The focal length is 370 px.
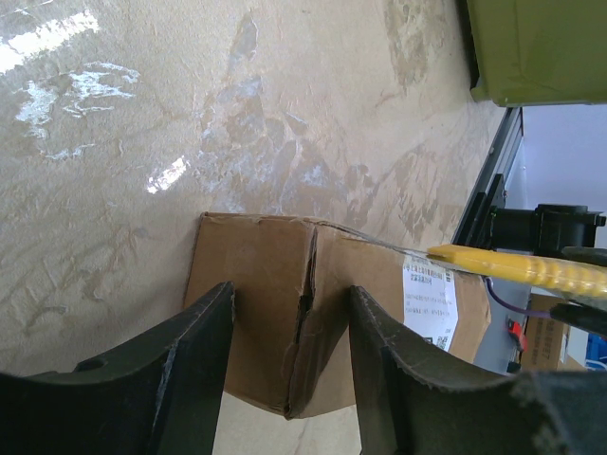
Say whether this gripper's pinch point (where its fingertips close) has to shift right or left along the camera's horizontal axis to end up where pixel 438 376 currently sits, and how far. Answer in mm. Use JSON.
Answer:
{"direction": "right", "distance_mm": 30}

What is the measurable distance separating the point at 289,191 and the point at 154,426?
0.166 meters

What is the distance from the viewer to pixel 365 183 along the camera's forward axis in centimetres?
29.2

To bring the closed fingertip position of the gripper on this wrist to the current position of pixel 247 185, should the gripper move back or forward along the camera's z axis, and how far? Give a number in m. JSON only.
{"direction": "forward", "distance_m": 0.048}

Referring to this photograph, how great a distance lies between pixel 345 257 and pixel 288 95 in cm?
11.4

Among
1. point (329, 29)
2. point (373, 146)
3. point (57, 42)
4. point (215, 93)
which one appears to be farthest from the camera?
point (373, 146)

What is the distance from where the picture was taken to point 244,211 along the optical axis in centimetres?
19.6

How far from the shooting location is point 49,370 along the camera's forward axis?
0.431ft

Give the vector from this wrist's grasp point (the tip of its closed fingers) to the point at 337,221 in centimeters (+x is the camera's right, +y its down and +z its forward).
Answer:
(2.8, -3.1, 11.8)

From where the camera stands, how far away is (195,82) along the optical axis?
0.543ft

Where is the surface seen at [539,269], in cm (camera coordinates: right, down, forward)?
(7.0, 1.2, 11.2)

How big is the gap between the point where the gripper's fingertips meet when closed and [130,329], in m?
0.069

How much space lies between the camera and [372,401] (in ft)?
0.287

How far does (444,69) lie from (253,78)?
11.36 inches

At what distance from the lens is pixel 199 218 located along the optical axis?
0.175 m

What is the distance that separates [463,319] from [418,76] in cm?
23.0

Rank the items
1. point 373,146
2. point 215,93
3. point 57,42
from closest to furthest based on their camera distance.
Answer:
point 57,42 < point 215,93 < point 373,146

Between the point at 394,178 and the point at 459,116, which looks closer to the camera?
the point at 394,178

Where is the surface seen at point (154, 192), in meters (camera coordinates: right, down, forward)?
(-0.066, -0.016, 0.156)

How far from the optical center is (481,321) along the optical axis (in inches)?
11.14

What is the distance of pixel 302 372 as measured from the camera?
0.130 metres

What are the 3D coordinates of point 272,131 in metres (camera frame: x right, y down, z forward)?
(-0.021, -0.055, 0.206)

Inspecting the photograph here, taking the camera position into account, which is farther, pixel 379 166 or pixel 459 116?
pixel 459 116

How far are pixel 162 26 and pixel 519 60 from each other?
1.345 ft

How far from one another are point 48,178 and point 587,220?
0.562 meters

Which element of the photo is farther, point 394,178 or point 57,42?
point 394,178

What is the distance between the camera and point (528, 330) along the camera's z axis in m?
1.129
